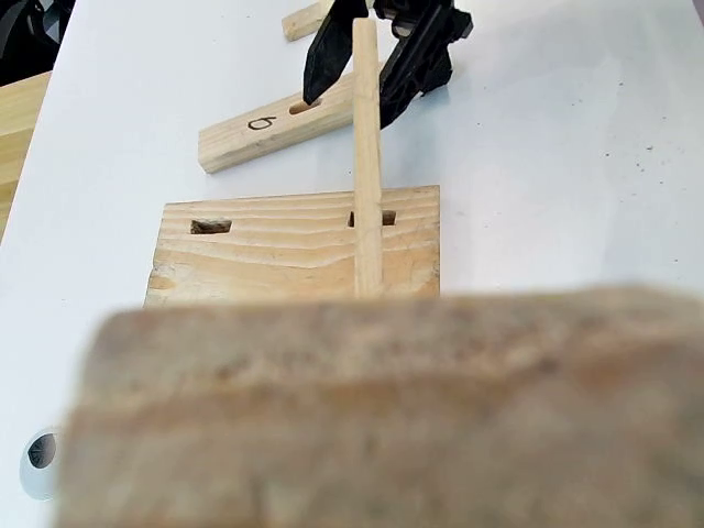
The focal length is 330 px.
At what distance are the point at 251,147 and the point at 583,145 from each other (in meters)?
0.263

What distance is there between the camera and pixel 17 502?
250mm

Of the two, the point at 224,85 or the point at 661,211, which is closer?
the point at 661,211

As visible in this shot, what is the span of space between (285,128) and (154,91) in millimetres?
158

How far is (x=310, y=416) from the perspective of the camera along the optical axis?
3.49 inches

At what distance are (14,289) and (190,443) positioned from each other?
0.346 meters

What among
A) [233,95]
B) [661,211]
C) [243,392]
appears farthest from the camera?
[233,95]

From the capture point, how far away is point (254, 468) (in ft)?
0.256

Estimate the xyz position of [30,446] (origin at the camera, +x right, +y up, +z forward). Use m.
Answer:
(-0.263, -0.123, 0.259)

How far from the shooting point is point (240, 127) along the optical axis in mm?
296

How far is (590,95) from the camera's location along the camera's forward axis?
253 millimetres

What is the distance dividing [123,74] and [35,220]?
17.2cm

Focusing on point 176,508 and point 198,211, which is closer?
point 176,508

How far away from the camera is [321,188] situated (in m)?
0.276

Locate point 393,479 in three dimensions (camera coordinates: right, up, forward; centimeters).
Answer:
(0.7, -4.2, 7.4)

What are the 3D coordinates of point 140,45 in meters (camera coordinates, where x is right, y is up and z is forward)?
(-0.235, 0.258, 0.350)

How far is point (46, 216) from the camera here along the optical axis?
1.032ft

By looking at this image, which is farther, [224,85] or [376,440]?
[224,85]

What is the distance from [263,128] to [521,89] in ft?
0.705

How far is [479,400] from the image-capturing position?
9.3 centimetres

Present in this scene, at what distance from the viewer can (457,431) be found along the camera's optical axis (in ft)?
0.277

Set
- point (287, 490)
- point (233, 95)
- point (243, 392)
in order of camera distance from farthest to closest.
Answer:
point (233, 95) > point (243, 392) > point (287, 490)

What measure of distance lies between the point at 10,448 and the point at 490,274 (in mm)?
399
